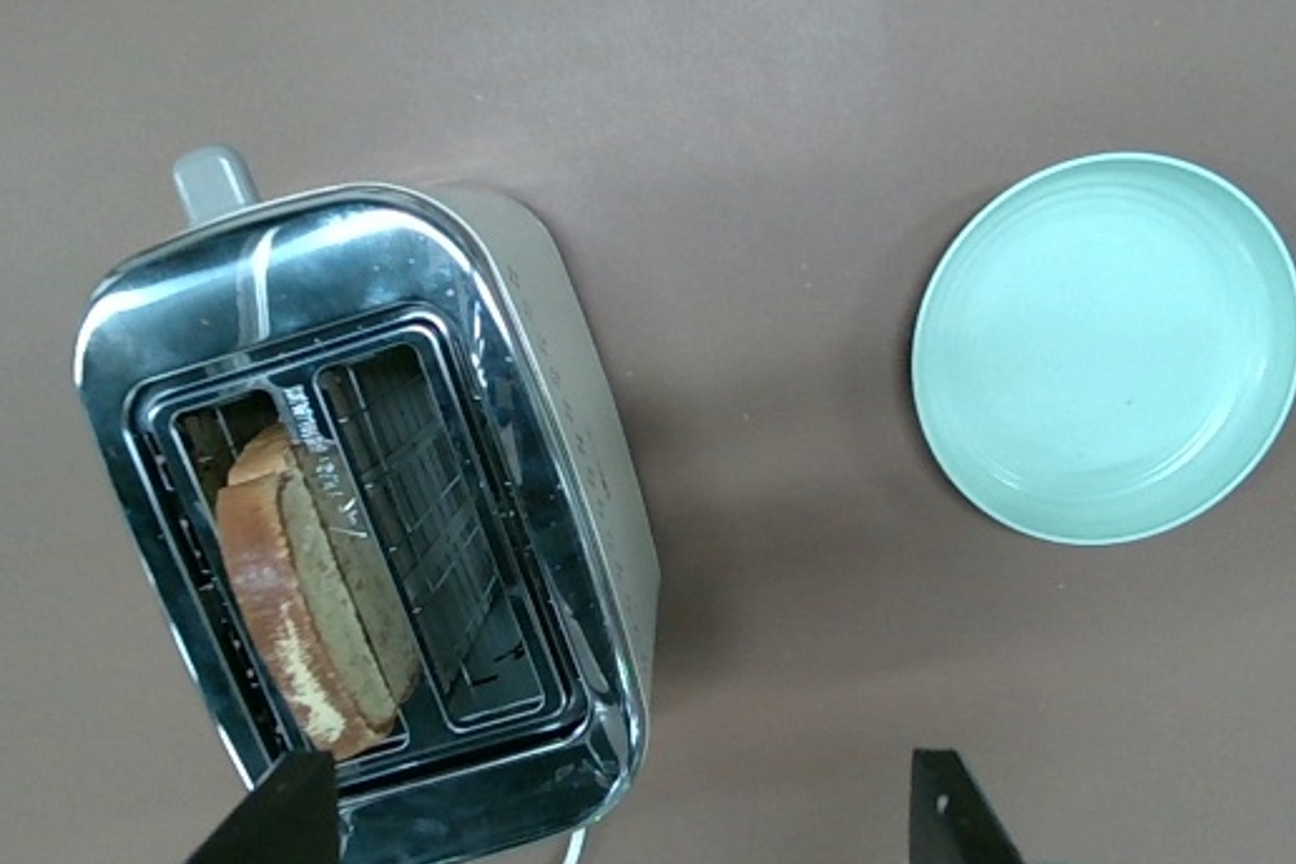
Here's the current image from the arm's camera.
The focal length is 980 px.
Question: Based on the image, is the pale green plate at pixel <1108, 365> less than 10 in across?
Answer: Yes.

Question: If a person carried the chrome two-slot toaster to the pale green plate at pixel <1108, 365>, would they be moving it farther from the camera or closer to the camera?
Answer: Farther.

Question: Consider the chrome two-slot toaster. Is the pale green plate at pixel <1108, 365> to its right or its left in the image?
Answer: Right.

